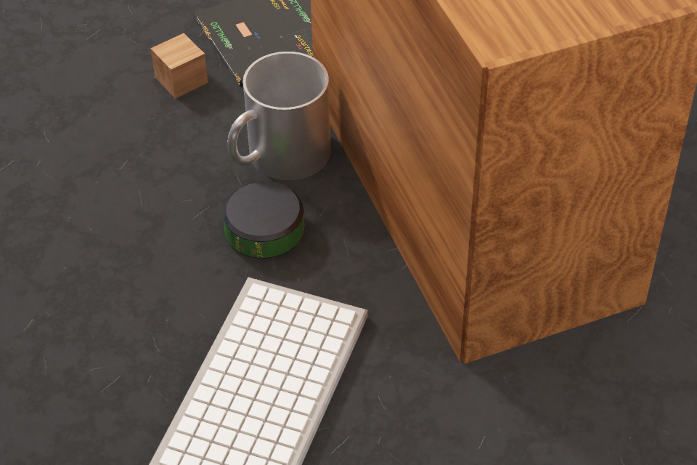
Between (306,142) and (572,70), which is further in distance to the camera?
(306,142)

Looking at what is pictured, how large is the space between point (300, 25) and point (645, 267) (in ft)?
1.834

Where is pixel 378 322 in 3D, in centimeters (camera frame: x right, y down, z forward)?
(3.0, 9.1, 141.3)

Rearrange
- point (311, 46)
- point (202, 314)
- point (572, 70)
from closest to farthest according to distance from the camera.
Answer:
point (572, 70) → point (202, 314) → point (311, 46)

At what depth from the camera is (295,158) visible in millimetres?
1521

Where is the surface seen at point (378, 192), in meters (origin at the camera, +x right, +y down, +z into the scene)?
(0.032, -0.043, 1.488)

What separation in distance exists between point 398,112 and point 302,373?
267 millimetres

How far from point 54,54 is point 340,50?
0.411 metres

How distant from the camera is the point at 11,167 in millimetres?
1565

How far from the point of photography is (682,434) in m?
1.321

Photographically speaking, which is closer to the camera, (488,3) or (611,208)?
(488,3)

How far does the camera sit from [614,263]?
135.0 cm

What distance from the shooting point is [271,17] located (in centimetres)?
171.6

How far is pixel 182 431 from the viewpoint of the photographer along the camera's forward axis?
4.300 feet

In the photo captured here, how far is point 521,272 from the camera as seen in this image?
1.303 metres

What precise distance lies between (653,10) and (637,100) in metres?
0.085

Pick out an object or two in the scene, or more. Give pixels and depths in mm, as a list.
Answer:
- block [179, 65]: 1607 mm
- can [263, 219]: 1461 mm

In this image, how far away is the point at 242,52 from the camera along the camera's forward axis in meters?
1.674
